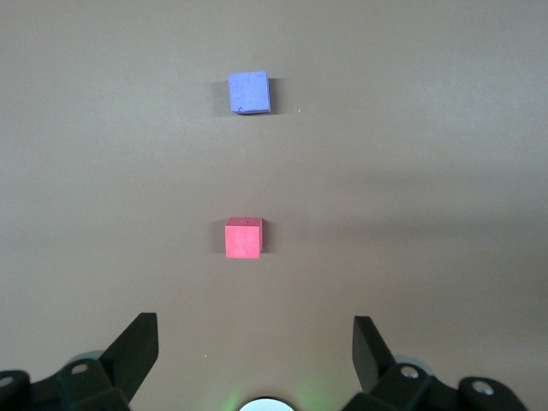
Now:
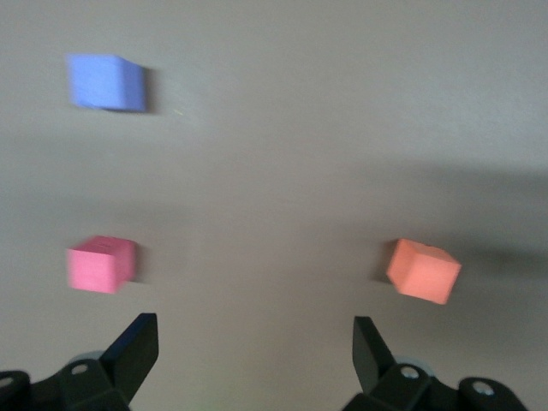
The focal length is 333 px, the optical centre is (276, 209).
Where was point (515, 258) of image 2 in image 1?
out of view
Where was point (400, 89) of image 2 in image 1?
[469, 76]
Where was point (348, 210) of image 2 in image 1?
[433, 174]
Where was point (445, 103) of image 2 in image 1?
[504, 82]
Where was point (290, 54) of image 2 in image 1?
[383, 57]
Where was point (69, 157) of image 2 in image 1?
[209, 154]
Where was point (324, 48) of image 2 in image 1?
[409, 50]
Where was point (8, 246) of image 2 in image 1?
[157, 233]
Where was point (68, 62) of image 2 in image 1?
[209, 80]
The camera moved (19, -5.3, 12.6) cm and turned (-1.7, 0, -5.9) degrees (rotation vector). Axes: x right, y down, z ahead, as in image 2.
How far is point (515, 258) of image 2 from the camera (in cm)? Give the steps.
Match in image 1: out of view, so can't triangulate
Depth by eye ≈ 47.6 cm
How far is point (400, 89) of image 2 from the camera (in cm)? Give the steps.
Match in image 1: (469, 76)
Lens distortion: small
Corrected for the turn = (469, 76) rotated by (1.7, 0, 5.9) degrees = (485, 85)
Shift in x = 485 - 400 = 85 px
Pixels from centre = 485 - 276 = 209 px
Depth = (focal length × move right - pixels from centre × move ahead) / shift = (333 × 19 - 209 × 12.6) / 85 = (6327 - 2633.4) / 85 = 3693.6 / 85 = 43.5 cm
